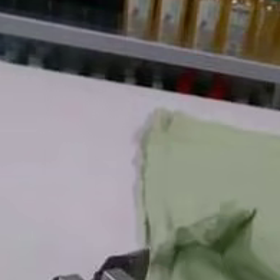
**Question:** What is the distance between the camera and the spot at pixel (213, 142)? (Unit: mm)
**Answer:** About 478 mm from the camera.

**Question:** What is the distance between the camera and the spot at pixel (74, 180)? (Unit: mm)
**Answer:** About 391 mm from the camera.

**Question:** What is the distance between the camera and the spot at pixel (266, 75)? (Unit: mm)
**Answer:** About 1030 mm from the camera.

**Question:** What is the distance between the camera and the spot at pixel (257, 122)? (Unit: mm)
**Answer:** About 547 mm from the camera.

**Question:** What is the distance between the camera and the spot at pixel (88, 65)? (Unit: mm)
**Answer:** About 1241 mm from the camera.

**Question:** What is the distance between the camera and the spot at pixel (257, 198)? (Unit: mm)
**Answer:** About 399 mm from the camera.

